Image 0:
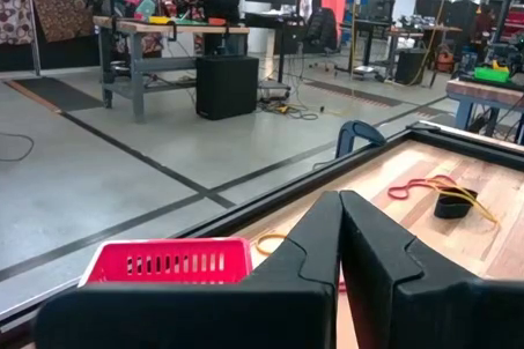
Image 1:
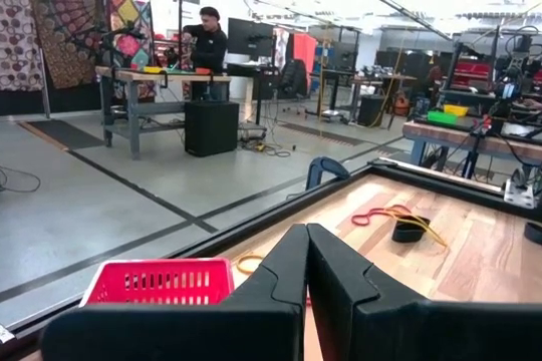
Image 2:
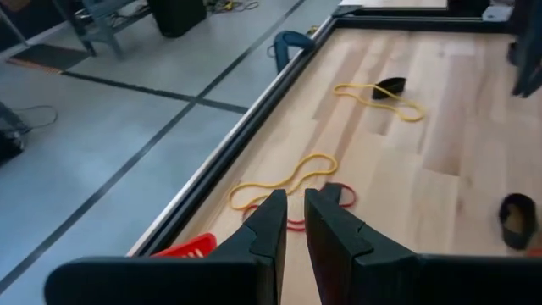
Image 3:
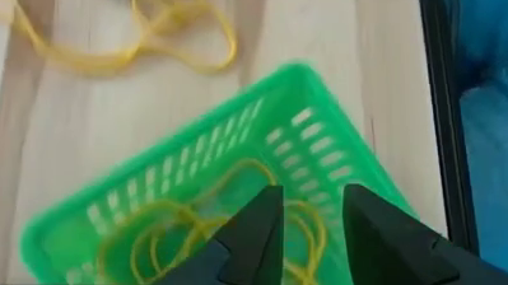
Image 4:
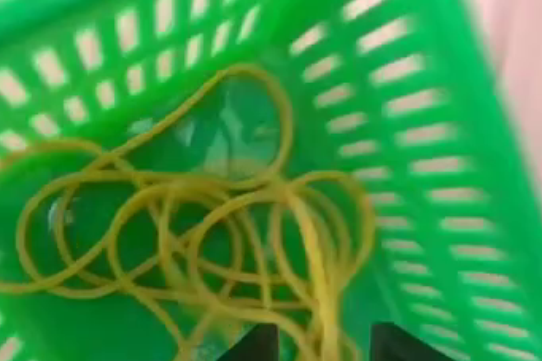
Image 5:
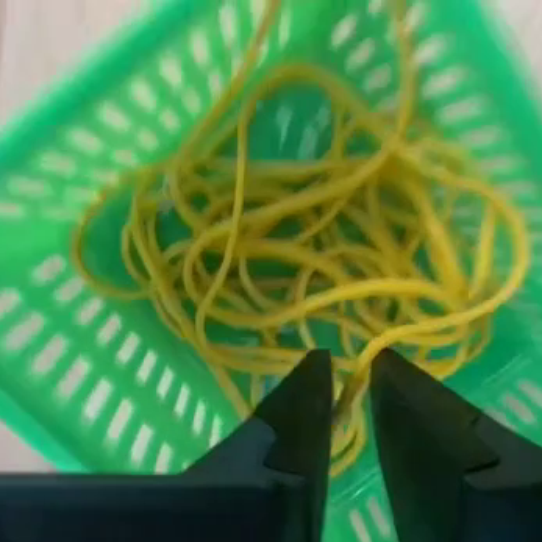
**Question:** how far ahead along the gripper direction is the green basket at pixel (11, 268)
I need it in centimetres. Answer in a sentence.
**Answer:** The axial distance from the jaws to the green basket at pixel (11, 268) is 0.8 cm.

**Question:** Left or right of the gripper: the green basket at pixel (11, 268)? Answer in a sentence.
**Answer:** With respect to the fingers, the green basket at pixel (11, 268) is located on the left.

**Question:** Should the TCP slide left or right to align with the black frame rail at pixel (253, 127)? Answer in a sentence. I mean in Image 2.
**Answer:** With the gripper as reference, the black frame rail at pixel (253, 127) sits to the left.

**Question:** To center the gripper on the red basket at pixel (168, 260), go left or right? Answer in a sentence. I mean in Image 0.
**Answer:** Measured against the claw, the red basket at pixel (168, 260) lies left.

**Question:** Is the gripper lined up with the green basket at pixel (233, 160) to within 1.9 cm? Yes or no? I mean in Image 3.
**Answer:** No.

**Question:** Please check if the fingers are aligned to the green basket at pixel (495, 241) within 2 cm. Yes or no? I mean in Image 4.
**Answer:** No.

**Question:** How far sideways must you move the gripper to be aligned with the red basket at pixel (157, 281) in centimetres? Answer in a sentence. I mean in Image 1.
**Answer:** The left/right displacement of the red basket at pixel (157, 281) relative to the tool tip is 12.0 cm left.

